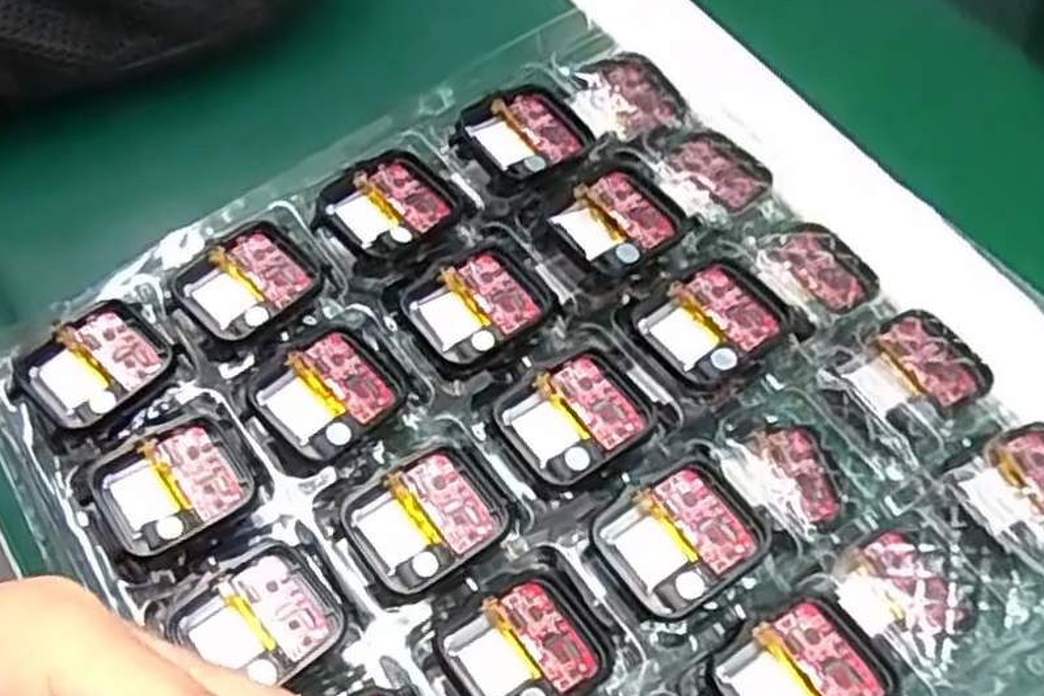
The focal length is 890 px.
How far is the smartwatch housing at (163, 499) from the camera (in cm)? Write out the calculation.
Endpoints: (103, 531), (241, 447)
Physical size ≈ 4.8 cm
Size in the image = √((241 − 103)² + (531 − 447)²) = 162 px
Distance from the camera = focal length × physical size ÷ size in the image = 890 × 4.8 ÷ 162 = 26.4 cm
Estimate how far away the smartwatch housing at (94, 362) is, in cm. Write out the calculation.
Endpoints: (42, 415), (148, 322)
Physical size ≈ 4.4 cm
Size in the image = √((148 − 42)² + (415 − 322)²) = 141 px
Distance from the camera = focal length × physical size ÷ size in the image = 890 × 4.4 ÷ 141 = 27.8 cm
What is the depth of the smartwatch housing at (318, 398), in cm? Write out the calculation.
Endpoints: (277, 439), (372, 353)
Physical size ≈ 4.0 cm
Size in the image = √((372 − 277)² + (439 − 353)²) = 128 px
Distance from the camera = focal length × physical size ÷ size in the image = 890 × 4.0 ÷ 128 = 27.8 cm
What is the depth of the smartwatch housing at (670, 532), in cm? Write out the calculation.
Endpoints: (619, 582), (736, 495)
Physical size ≈ 4.2 cm
Size in the image = √((736 − 619)² + (582 − 495)²) = 146 px
Distance from the camera = focal length × physical size ÷ size in the image = 890 × 4.2 ÷ 146 = 25.6 cm
